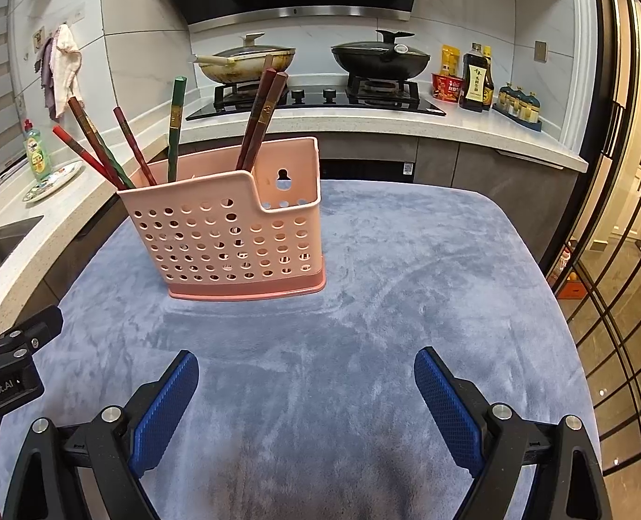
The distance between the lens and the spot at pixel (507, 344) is 23.6 centimeters.
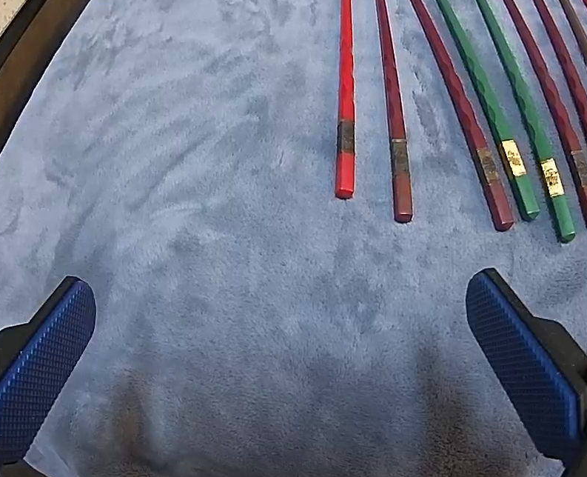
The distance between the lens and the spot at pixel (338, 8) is 25.6 centimeters.
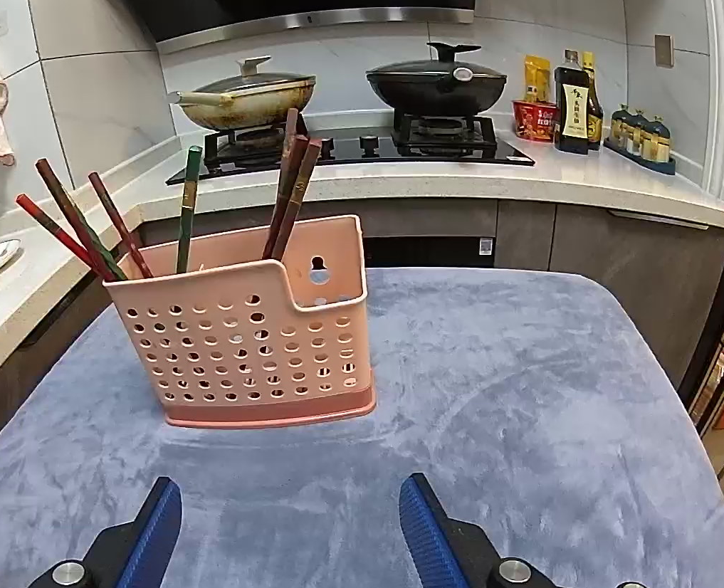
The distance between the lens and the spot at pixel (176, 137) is 123.6 centimeters.
